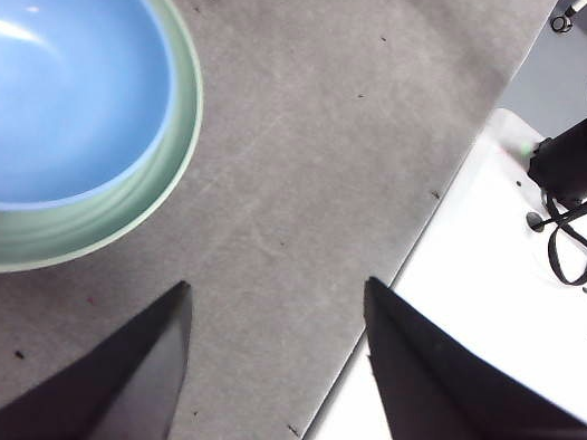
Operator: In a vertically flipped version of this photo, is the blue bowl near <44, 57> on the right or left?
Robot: left
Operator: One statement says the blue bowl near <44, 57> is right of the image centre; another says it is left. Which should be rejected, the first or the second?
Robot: the first
